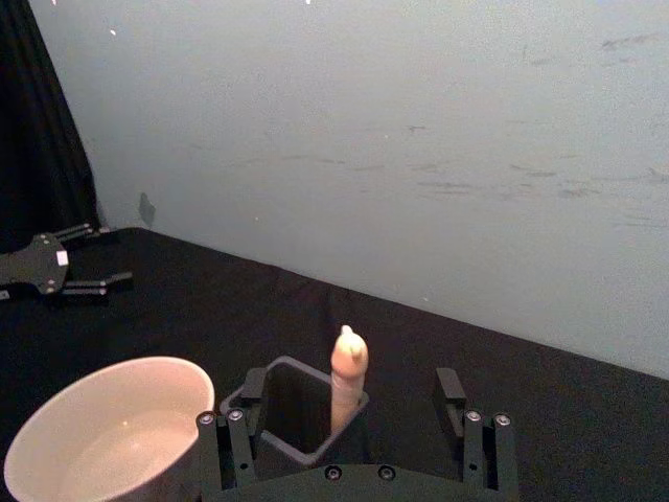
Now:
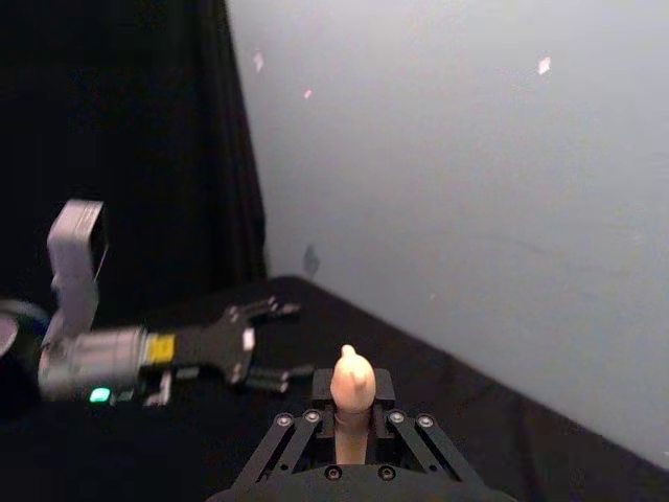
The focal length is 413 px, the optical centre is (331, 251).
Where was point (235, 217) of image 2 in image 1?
[55, 172]
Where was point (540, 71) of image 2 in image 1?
[307, 2]
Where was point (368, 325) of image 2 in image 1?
[205, 256]
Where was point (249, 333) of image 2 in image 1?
[63, 251]
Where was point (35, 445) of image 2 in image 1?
out of view
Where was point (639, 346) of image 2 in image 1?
[398, 223]
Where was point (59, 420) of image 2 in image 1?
out of view
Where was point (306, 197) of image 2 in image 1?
[131, 142]
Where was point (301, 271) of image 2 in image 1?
[139, 221]
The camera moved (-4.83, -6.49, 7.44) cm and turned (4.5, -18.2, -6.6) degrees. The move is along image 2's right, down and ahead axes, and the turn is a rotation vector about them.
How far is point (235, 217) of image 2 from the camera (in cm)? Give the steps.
Same point in image 1: (55, 172)
Lens distortion: small
Corrected for the turn = (55, 172) rotated by (-4.5, 18.2, 6.6) degrees = (225, 194)
Shift in y = 194 − 217 = -23 px
Pixels from centre = 194 − 251 = -57 px
Depth = (focal length × move down − pixels from centre × move ahead) ÷ shift = (413 × (-6.49) − (-57) × 7.44) ÷ (-23) = (-2680.37 − (-424.08)) ÷ (-23) = -2256.29 ÷ (-23) = 98.1 cm
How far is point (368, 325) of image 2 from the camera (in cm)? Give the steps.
Same point in image 1: (205, 256)
Lens distortion: small
Corrected for the turn = (205, 256) rotated by (-4.5, 18.2, 6.6) degrees = (338, 281)
Shift in y = 281 − 325 = -44 px
Pixels from centre = 281 − 251 = 30 px
Depth = (focal length × move down − pixels from centre × move ahead) ÷ shift = (413 × (-6.49) − 30 × 7.44) ÷ (-44) = (-2680.37 − 223.2) ÷ (-44) = -2903.57 ÷ (-44) = 66.0 cm
